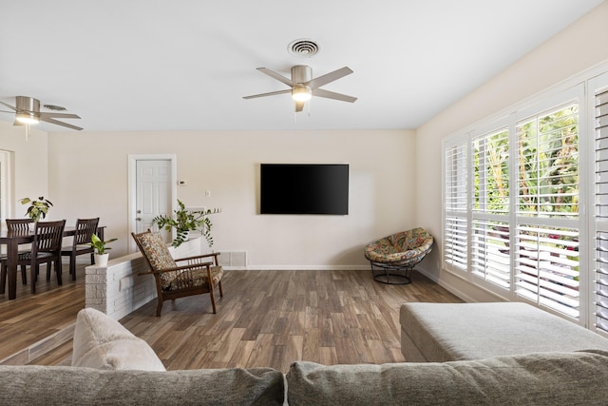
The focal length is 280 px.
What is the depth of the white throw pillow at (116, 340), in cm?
81.2
